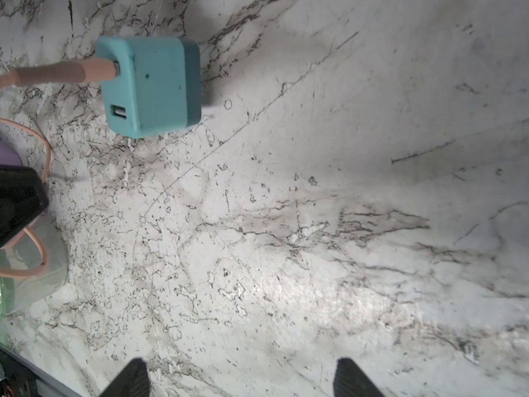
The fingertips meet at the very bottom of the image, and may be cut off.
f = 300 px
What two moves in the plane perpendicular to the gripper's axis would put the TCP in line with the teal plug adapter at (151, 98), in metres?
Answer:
Left: 0.046 metres, up: 0.068 metres.
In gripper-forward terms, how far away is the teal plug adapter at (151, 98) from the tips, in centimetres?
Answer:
9.0 centimetres.
